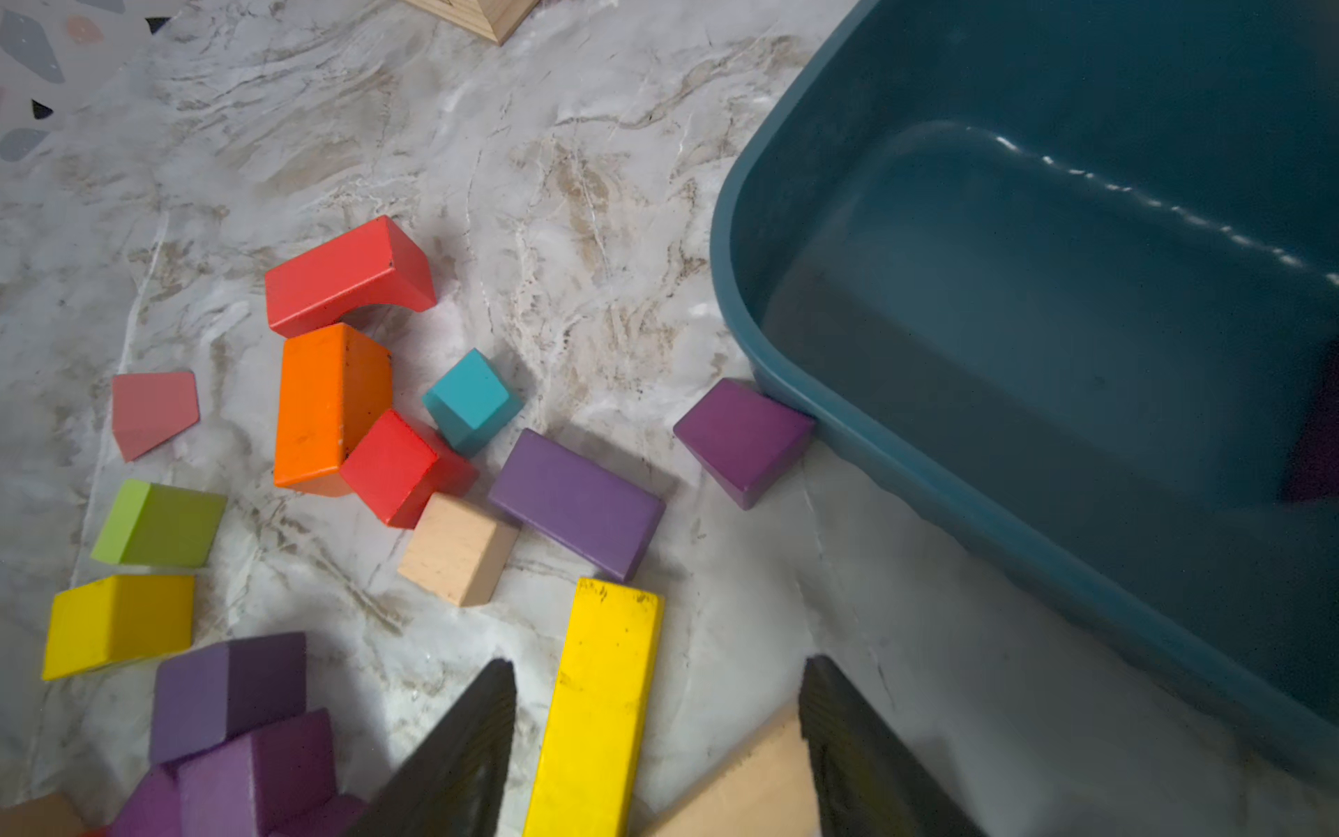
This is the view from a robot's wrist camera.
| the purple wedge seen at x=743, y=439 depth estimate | 0.15m |
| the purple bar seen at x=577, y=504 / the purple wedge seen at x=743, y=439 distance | 0.06m |
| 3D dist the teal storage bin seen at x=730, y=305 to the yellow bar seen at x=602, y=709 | 0.12m |
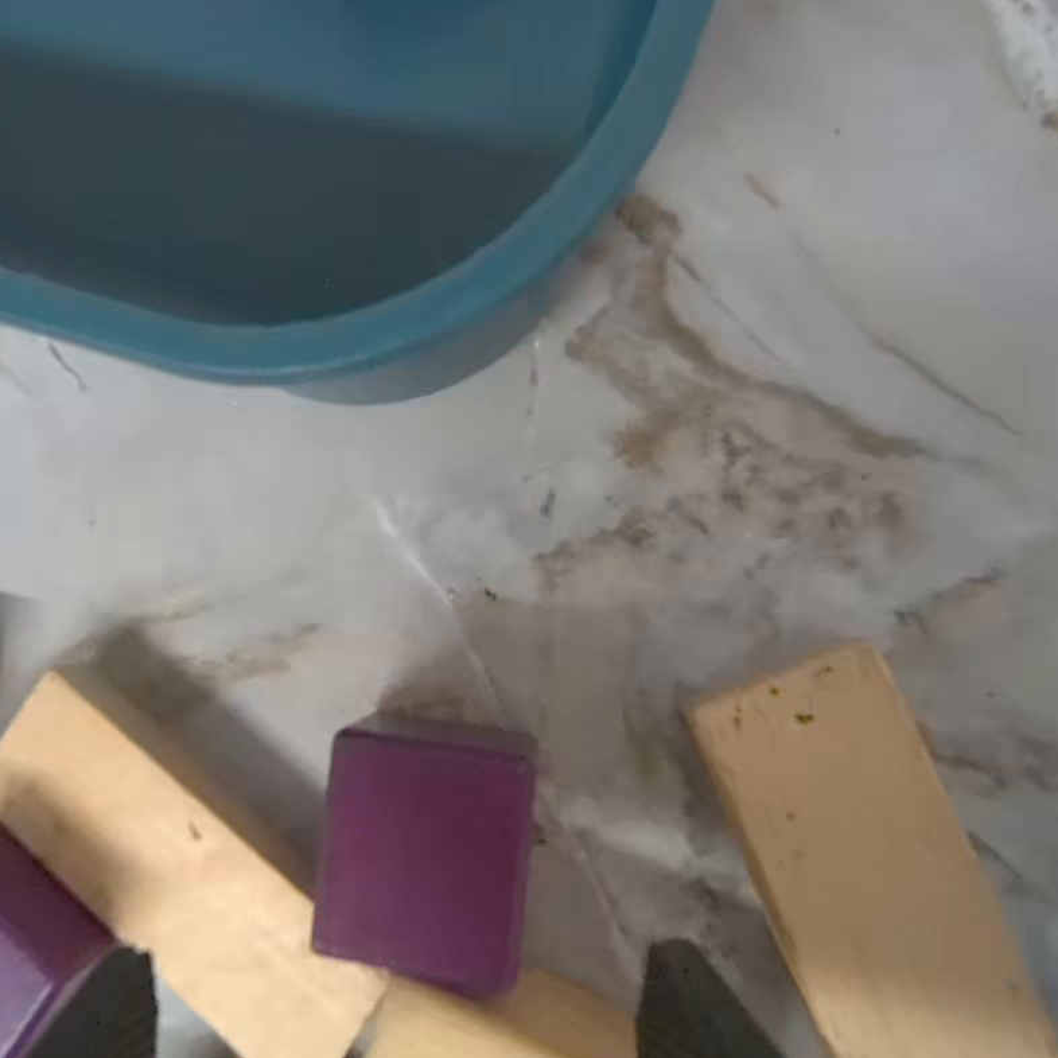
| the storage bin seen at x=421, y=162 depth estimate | 0.17m |
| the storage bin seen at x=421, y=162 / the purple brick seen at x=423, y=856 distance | 0.11m |
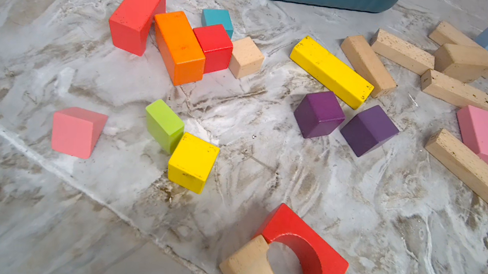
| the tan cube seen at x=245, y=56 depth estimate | 0.26m |
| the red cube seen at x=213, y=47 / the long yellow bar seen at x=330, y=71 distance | 0.13m |
